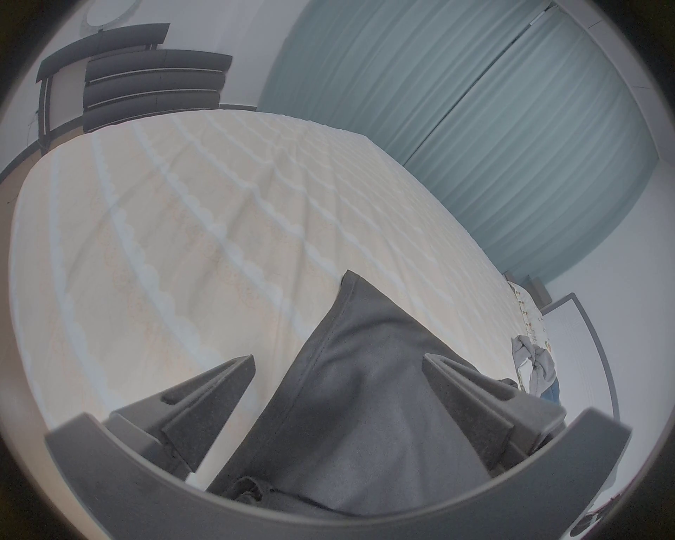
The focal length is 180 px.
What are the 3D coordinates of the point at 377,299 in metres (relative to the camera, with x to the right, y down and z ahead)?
(0.047, 0.033, 0.203)

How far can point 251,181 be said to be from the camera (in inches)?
8.85

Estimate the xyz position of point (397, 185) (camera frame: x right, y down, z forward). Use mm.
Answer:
(219, -307, 602)

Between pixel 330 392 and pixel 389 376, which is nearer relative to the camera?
pixel 330 392

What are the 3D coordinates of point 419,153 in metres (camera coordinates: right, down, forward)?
(0.618, -0.865, 1.141)

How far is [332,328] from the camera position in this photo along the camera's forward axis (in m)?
0.163

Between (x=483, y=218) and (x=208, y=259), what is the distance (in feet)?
5.440

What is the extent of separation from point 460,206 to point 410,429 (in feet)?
4.994

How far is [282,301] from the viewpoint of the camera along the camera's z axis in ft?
0.525

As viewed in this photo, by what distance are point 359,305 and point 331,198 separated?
0.201 m

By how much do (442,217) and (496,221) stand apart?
857mm

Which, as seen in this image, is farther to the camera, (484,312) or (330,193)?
(484,312)

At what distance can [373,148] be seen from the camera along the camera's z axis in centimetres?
84.7

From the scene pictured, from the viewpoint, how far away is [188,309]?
0.113 meters

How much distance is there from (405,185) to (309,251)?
0.654 meters

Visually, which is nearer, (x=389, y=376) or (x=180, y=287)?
(x=180, y=287)

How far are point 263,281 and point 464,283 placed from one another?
51.0 cm

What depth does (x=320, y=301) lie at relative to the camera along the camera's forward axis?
0.182 metres

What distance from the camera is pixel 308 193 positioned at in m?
0.277

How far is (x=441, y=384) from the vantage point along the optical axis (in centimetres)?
6.9

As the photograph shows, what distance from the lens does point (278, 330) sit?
144 millimetres

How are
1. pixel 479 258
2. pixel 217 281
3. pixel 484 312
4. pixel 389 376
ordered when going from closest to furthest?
pixel 217 281 → pixel 389 376 → pixel 484 312 → pixel 479 258

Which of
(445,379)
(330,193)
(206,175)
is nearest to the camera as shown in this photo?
(445,379)
